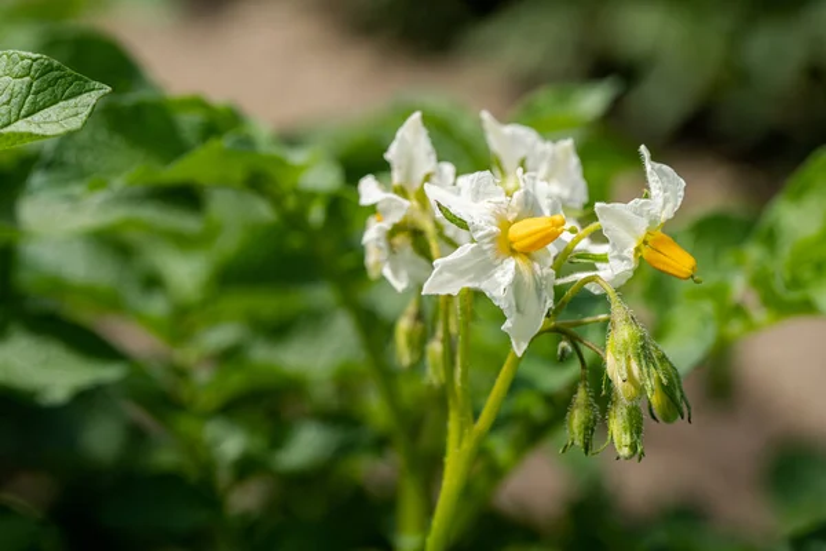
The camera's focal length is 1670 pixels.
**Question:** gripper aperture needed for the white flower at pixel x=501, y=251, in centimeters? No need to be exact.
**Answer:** 3 cm

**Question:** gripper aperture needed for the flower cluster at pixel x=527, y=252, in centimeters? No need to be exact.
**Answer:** 6 cm

